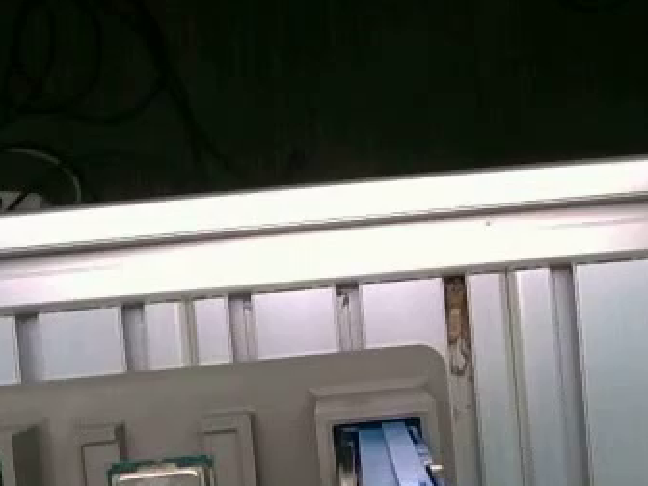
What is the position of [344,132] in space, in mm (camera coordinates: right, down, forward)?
(30, -160, 1131)

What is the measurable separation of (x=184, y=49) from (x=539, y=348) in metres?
0.968

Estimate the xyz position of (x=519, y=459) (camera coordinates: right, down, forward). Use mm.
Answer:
(73, 81, 277)

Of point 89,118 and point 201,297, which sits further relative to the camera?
point 89,118

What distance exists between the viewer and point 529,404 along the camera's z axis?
278 millimetres

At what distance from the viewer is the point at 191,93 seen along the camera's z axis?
1.143 metres

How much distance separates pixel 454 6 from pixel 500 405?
96.0 centimetres

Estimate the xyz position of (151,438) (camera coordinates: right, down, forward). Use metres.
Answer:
(-0.062, 0.070, 0.271)

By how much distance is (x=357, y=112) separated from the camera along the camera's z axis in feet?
3.716

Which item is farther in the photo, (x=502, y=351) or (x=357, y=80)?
(x=357, y=80)

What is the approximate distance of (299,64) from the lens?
1140mm

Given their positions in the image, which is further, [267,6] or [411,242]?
[267,6]

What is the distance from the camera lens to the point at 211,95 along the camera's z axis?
3.746 ft

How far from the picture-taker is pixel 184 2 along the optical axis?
1152 mm

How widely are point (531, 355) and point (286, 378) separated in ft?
0.299

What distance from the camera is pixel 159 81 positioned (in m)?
1.147

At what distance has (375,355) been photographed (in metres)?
0.274

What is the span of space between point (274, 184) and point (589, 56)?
1.636 feet

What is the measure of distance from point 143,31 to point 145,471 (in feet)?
3.259

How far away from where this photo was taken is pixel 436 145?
44.35 inches

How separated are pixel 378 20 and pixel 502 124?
0.236 m
